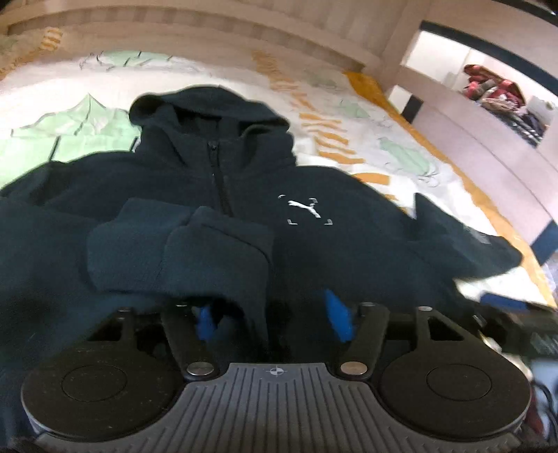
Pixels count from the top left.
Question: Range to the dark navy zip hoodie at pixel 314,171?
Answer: It's roughly 281 millimetres from the lens.

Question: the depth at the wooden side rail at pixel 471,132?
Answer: Estimated at 640 millimetres.

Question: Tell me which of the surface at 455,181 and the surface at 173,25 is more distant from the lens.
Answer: The surface at 173,25 is further.

